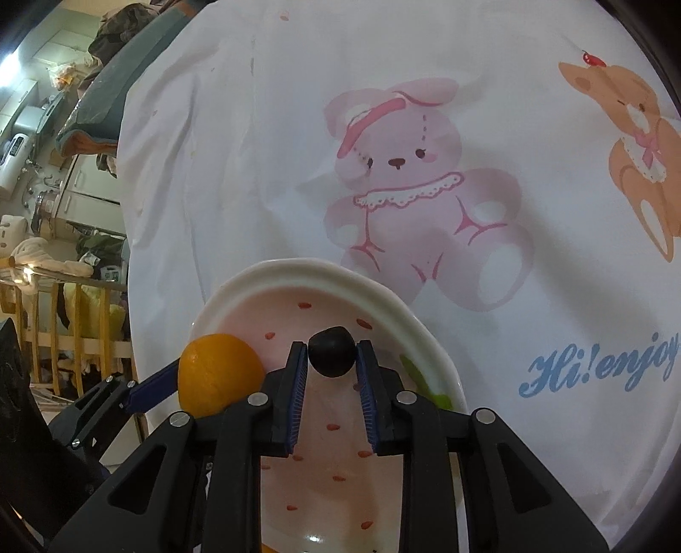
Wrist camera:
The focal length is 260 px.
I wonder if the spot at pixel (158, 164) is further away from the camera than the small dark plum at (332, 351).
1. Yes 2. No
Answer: 1
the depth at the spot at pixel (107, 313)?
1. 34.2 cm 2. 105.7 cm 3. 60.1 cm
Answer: 2
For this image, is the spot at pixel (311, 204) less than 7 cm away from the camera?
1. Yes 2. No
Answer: 2
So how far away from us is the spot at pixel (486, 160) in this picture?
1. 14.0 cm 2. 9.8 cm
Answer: 2
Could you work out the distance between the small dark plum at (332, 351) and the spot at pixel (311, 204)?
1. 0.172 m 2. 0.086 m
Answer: 2
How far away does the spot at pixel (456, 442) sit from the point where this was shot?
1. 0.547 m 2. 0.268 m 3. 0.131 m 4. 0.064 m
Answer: 4
